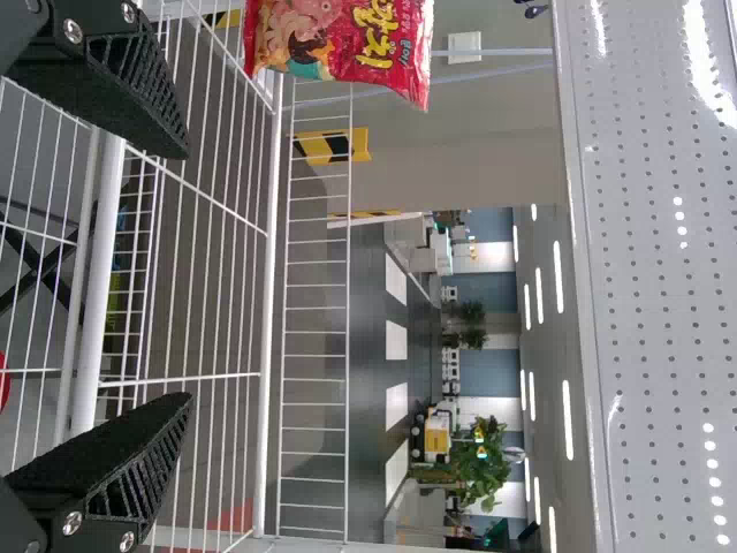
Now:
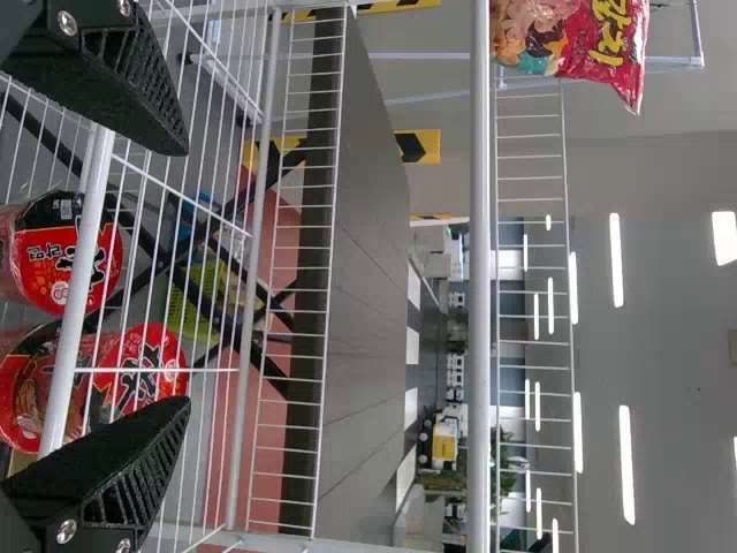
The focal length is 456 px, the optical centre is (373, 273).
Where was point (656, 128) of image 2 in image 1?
hidden
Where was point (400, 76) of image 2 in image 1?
hidden
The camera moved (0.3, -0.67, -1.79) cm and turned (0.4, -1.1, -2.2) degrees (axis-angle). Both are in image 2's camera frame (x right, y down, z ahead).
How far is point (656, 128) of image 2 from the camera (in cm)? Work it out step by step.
In image 1: hidden, so can't triangulate
Depth by eye ≈ 147.4 cm
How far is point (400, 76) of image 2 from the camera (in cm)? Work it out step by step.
In image 1: hidden, so can't triangulate
Depth by eye ≈ 174.0 cm
